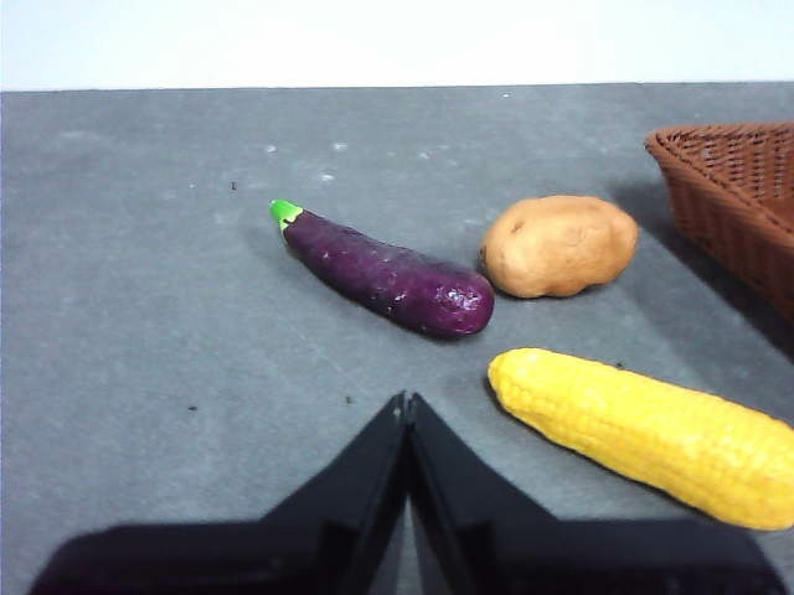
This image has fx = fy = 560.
> For someone facing the lens head-on, which arm, right or left, would have to reach across their body to touch the potato?
right
> If someone blew on the potato from the side facing the middle of the photo, which way would it drift in the image, left or right?
right
